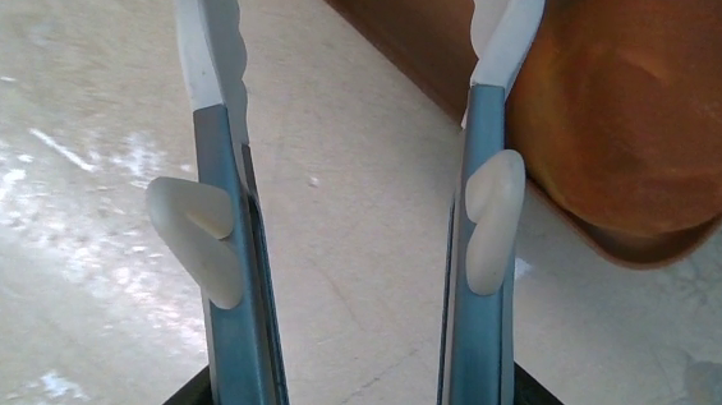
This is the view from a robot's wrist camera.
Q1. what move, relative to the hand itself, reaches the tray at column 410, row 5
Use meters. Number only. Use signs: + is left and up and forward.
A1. [-0.019, 0.055, 0.136]

